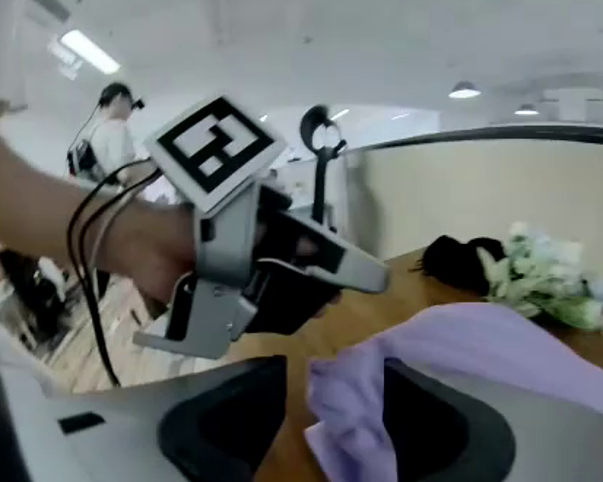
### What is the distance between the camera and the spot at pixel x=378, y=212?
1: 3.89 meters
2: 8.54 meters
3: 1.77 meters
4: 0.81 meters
4

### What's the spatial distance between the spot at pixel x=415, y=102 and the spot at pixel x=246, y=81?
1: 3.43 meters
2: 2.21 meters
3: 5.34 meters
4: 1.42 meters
1

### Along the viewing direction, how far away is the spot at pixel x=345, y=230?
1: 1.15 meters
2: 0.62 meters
1

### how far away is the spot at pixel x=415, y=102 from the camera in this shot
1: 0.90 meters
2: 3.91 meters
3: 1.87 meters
2

